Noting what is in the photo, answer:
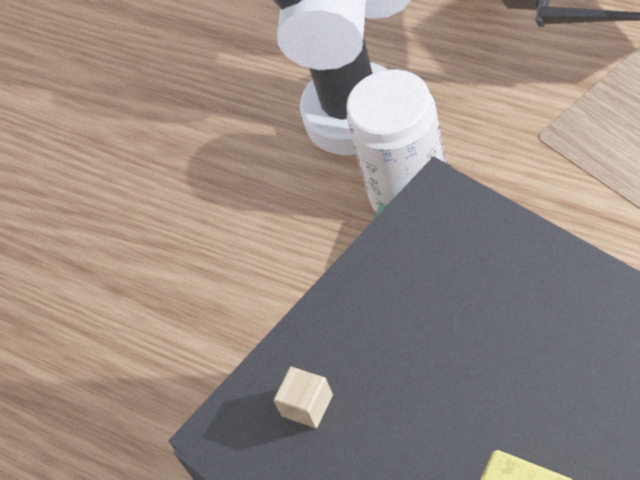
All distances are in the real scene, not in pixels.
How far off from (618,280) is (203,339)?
0.523m

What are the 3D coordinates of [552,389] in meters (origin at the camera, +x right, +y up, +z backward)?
(0.143, -0.092, -0.737)

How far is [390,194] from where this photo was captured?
1.170 meters

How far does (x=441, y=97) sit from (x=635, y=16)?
261mm

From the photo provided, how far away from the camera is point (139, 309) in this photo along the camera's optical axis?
1.223 m

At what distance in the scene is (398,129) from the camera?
109.4 centimetres

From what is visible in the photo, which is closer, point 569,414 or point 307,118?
point 569,414

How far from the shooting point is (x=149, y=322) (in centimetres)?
121.2

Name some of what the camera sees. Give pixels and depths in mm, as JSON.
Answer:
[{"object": "cube", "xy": [303, 397], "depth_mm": 741}]

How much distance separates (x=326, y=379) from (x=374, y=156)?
15.47 inches

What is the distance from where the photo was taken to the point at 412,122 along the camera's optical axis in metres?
1.096

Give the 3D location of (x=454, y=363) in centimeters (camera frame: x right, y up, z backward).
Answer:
(8.5, -7.8, -76.0)

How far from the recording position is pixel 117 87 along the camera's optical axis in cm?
140.8

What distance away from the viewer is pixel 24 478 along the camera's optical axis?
1.141m

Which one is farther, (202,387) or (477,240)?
(202,387)

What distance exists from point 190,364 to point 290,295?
0.120 m

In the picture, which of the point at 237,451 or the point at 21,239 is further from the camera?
the point at 21,239

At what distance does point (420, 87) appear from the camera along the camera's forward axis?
1116 millimetres
